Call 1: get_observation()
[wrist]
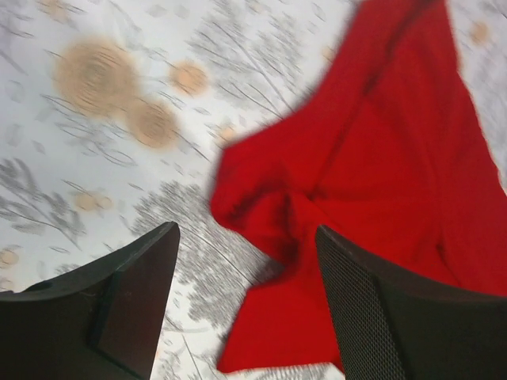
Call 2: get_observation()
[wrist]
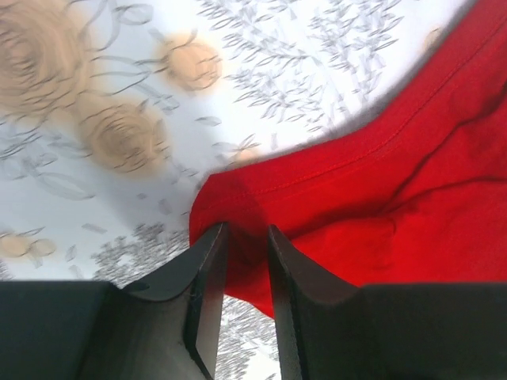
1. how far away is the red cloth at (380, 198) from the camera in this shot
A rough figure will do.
158 millimeters, roughly.
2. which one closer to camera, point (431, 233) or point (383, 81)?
point (383, 81)
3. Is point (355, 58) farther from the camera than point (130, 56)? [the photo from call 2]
yes
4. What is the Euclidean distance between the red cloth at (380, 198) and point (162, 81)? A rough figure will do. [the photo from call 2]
Straight line: 117 millimeters.
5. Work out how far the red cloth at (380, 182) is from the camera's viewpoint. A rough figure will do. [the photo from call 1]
Roughly 278 millimeters from the viewpoint.
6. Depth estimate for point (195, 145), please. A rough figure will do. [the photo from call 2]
I'd estimate 130 millimeters.
